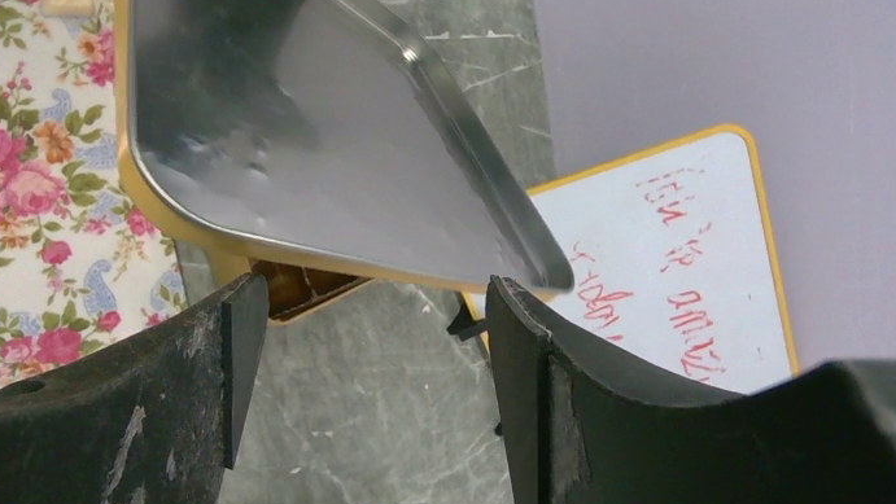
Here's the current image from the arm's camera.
do i go right to grab the steel tray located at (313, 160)? Write 1 for yes and 0 for no.
0
Suppose you drive the end effector forward by 0.92 inches. Would you still come up short of the steel tray? Write 1 for yes and 0 for no.
1
